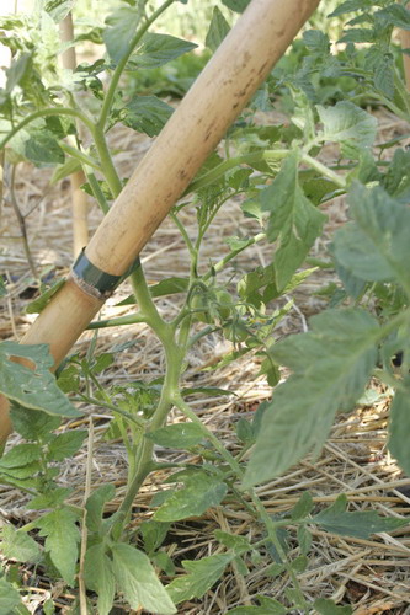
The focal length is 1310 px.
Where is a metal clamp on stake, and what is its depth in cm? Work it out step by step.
Position in the image: (97, 277)
Edges: (72, 273), (127, 277)
Apparent size = sqrt((127 - 72)^2 + (277 - 273)^2) = 55 px
Actual size: about 3.9 cm
Depth = focal length * actual size / apparent size = 1310 * 3.9 / 55 = 92.9 cm
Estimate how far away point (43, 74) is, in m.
0.867
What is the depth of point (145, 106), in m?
0.936
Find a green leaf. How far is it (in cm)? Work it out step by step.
Position in the image: (313, 389)
Edges: (248, 486), (361, 310)
Apparent size = sqrt((361 - 248)^2 + (486 - 310)^2) = 209 px
Actual size: about 11.5 cm
Depth = focal length * actual size / apparent size = 1310 * 11.5 / 209 = 72.1 cm
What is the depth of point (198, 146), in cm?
85.0
